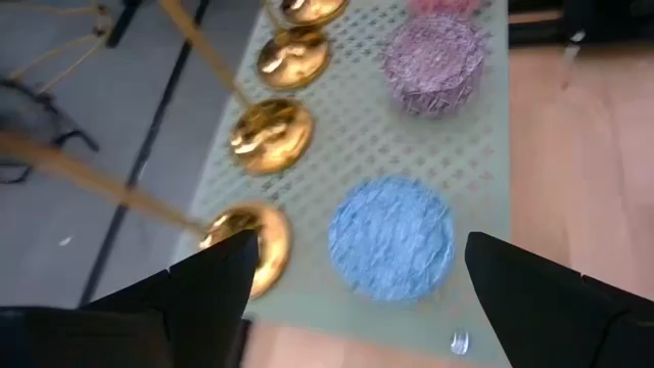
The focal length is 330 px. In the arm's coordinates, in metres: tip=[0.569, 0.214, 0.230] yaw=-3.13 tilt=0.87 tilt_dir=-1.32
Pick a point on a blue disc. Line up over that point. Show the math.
Blue disc: pixel (391, 228)
Where the gripper would land: (382, 277)
Error right in the image ~ 0.006 m
Error up in the image ~ 0.023 m
Image right, in the arm's axes = (cos(yaw), sin(yaw)) = (cos(-3.13), sin(-3.13)) = (-1.000, -0.012)
Image up, in the arm's axes = (-sin(yaw), cos(yaw)) = (0.012, -1.000)
Move = error right * image right + error up * image up = 0.006 * (-1.000, -0.012) + 0.023 * (0.012, -1.000) = (-0.006, -0.023) m
New position = tip + move = (0.569, 0.214) + (-0.006, -0.023) = (0.563, 0.191) m
Length of the move = sqrt((-0.006)**2 + (-0.023)**2) = 0.024 m
Lined up to begin with (within 0.02 m)? 0.024 >= 0.02, so no
